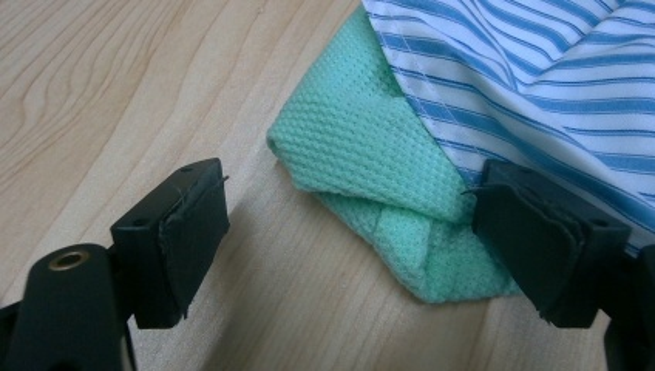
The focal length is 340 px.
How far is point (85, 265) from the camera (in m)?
0.060
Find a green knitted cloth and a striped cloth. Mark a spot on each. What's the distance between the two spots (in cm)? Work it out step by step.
Green knitted cloth: pixel (357, 150), depth ≈ 8.2 cm
Striped cloth: pixel (524, 73), depth ≈ 10.1 cm
Gap in the image plane ≈ 5.8 cm
Depth gap = 10.1 - 8.2 = 1.9 cm
Distance = √(gap in the image plane² + depth gap²) = √(5.8² + 1.9²) = 6.1 cm
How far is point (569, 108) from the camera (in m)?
0.094
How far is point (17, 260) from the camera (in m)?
0.097
